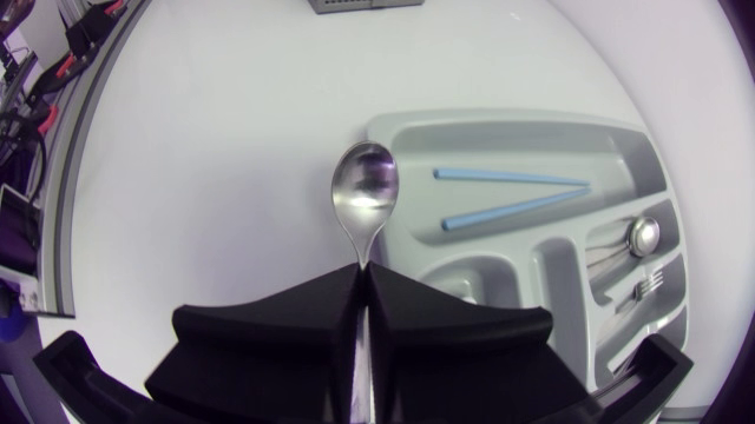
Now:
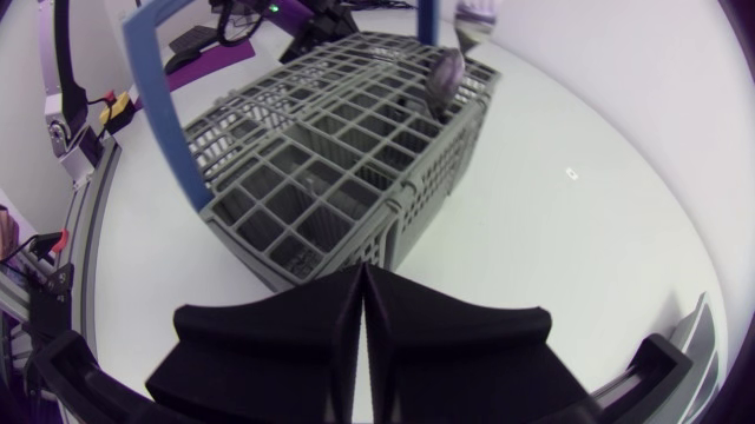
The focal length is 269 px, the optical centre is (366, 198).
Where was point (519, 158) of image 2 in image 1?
out of view
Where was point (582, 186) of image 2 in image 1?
[522, 24]
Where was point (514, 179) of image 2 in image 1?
out of view
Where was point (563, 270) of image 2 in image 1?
[484, 35]
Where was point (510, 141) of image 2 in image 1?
out of view
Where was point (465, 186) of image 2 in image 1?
out of view
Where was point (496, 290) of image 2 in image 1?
[423, 19]
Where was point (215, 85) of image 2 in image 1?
out of view
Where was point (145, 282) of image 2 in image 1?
[185, 9]
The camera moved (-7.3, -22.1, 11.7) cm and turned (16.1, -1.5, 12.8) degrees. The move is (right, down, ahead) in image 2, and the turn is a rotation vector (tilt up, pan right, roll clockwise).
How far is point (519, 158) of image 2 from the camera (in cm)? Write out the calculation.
In image 1: out of view, so can't triangulate
Depth: about 29.1 cm
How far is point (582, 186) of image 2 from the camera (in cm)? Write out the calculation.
In image 1: (522, 24)
Lens distortion: too large to triangulate
Depth: about 26.1 cm
